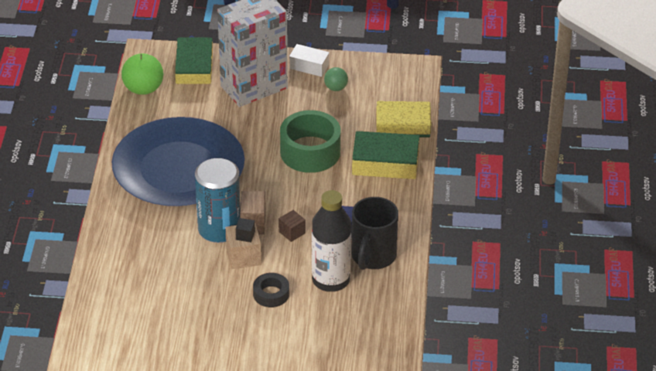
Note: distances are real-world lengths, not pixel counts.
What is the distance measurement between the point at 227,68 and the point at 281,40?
10.3 centimetres

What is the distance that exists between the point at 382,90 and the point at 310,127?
0.546 ft

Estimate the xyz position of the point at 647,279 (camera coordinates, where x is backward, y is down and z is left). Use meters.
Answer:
(-4.158, 0.189, -0.643)

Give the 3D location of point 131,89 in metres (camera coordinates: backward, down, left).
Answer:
(-3.374, -0.158, 0.322)

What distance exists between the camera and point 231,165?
3.093m

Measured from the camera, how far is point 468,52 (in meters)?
4.681

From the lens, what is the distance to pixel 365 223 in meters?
3.129

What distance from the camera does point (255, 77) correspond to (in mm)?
3355

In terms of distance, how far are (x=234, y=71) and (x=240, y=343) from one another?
53.9 cm

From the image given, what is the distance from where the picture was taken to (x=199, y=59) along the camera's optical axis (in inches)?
134.81

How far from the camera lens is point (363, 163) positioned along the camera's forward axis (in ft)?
10.623

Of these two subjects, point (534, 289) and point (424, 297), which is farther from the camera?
point (534, 289)

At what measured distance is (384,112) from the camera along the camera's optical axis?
10.909 ft

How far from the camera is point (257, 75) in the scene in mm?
3354

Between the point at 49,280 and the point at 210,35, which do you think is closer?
the point at 49,280

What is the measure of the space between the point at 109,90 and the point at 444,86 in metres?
0.745

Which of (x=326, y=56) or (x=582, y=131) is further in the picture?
(x=582, y=131)
